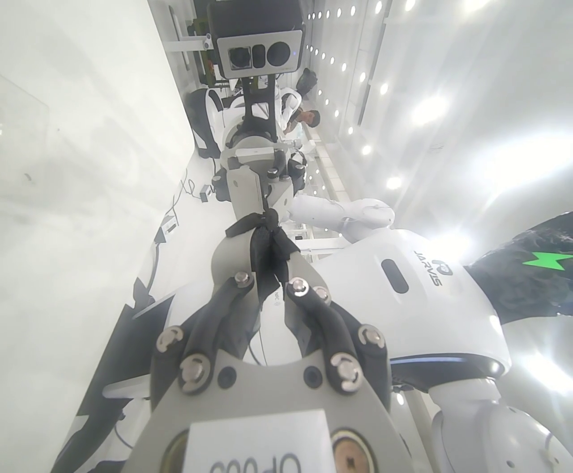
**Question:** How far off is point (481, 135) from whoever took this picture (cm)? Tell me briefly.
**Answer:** Close to 266 cm.

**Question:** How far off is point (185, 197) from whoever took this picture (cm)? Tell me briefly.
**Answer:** Close to 197 cm.

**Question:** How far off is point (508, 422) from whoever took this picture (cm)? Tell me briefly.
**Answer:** Close to 26 cm.

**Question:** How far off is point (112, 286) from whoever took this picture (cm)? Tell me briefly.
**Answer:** Close to 32 cm.

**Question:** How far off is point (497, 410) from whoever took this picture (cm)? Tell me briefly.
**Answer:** Close to 28 cm.

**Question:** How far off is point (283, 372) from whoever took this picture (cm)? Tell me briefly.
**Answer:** Close to 6 cm.

